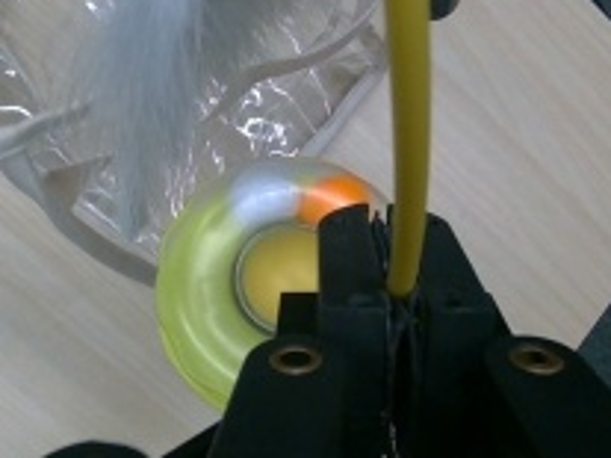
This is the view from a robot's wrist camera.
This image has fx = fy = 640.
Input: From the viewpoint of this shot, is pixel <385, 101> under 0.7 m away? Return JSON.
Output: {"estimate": true}
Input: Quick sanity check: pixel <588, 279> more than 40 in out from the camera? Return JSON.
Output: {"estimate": false}
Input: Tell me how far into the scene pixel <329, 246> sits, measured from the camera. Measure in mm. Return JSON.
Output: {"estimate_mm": 104}
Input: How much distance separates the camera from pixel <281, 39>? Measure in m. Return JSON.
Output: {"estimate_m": 0.420}
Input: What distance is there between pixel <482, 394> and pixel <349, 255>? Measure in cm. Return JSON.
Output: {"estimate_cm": 3.2}
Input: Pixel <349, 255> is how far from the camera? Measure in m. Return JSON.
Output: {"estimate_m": 0.098}
